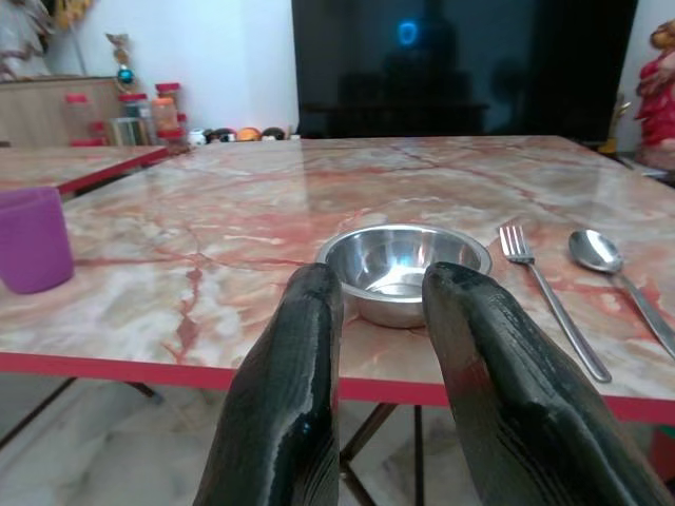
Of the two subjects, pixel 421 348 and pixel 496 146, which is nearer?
pixel 421 348

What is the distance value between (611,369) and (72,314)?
389mm

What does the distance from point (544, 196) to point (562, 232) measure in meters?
0.132

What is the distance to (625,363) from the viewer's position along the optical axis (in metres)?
0.253

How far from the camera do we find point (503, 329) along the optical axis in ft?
0.221

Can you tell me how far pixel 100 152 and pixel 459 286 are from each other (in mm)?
1184

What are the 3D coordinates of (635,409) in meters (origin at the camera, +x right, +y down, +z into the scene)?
(0.165, 0.090, 0.231)

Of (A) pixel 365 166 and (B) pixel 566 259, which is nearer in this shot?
(B) pixel 566 259

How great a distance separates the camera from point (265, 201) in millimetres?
600

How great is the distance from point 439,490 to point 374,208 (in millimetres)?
752

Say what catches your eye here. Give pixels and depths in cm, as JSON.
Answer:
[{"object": "small shiny steel bowl", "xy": [403, 267], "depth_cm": 34.2}]

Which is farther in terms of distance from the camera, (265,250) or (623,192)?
(623,192)

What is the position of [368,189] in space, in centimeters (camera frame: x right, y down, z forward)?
(4.9, -8.3, 62.8)

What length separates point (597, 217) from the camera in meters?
0.480

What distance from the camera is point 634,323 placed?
0.952 ft

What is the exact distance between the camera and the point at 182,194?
2.172 ft

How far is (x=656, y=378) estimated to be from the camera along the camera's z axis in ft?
0.788

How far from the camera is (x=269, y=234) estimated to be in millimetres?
481
